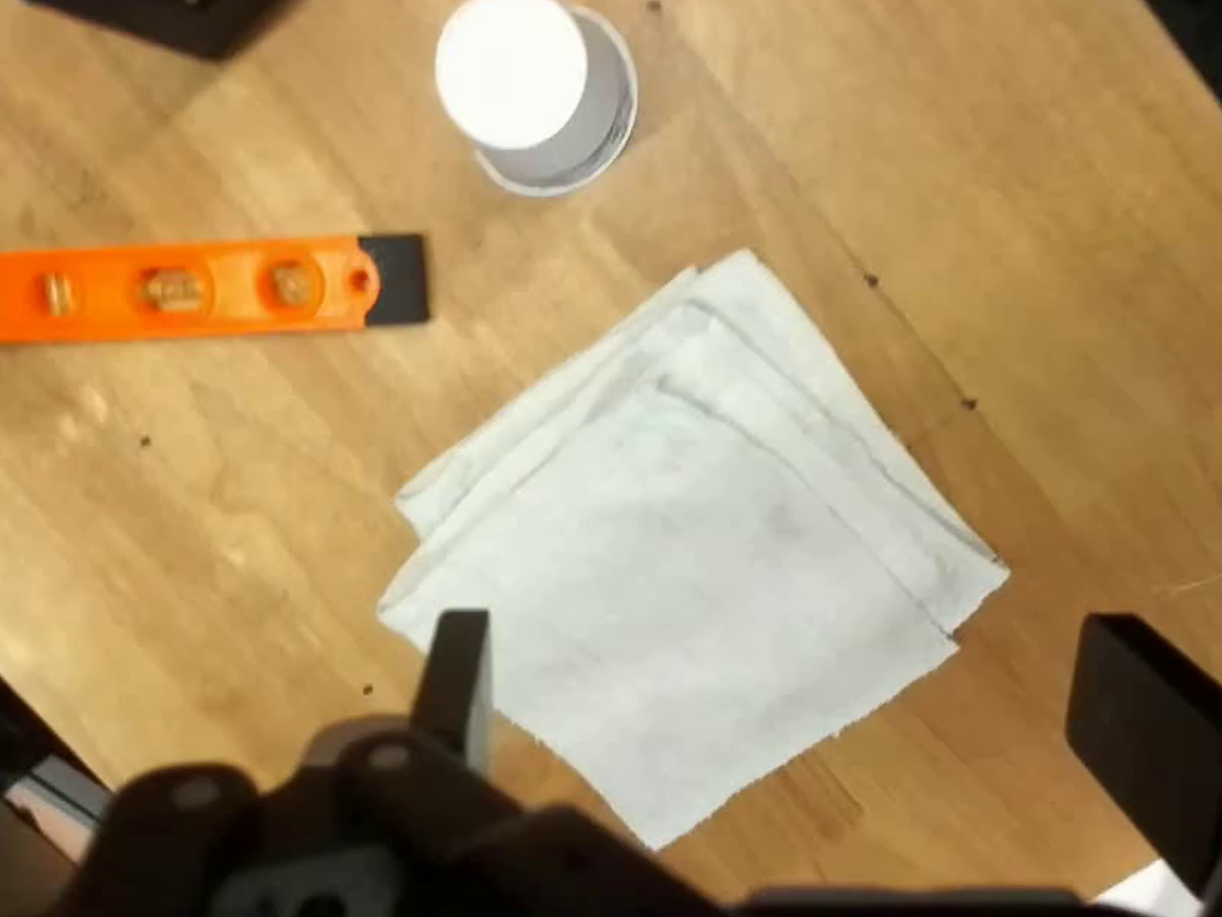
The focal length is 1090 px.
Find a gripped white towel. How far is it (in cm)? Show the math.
Location: (725, 565)
Edges: (531, 387), (810, 744)
Size in pixels = sqrt((810 - 531)**2 + (744 - 387)**2) = 453 px
Physical size ~ 20.6 cm
Depth = focal length * physical size / size in pixels = 1090 * 20.6 / 453 = 49.6 cm
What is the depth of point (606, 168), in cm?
45.2
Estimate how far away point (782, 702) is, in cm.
49.3
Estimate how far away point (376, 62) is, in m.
0.46
